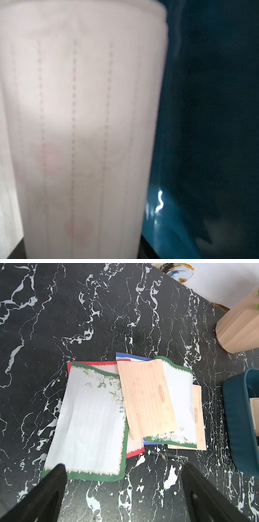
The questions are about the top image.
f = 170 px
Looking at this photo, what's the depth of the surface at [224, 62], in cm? Roughly 8.3 centimeters from the viewpoint.
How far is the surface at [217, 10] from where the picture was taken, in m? 0.085 meters.
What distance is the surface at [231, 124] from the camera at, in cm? Somewhere near 8.3 centimeters.
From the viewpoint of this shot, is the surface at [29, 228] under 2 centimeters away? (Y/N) N
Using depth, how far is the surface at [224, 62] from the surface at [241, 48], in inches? I get 0.3 inches.
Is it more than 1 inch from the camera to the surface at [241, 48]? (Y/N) Y
